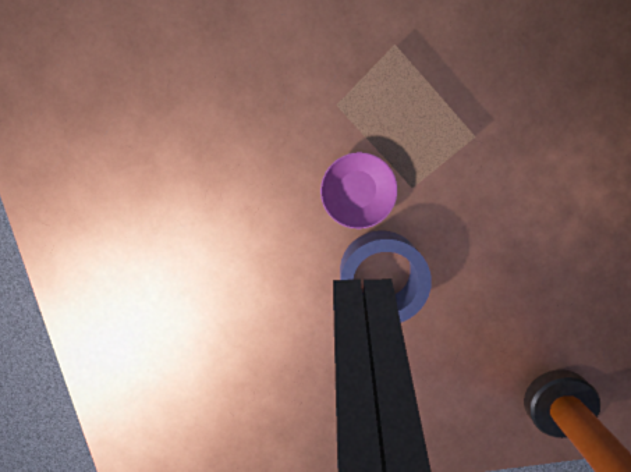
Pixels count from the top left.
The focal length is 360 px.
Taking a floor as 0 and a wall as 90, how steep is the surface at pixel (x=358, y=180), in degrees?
0
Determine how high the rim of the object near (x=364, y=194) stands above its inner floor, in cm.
2
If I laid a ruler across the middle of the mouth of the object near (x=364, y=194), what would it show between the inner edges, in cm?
9
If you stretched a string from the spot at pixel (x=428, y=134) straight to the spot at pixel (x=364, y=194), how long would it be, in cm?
10
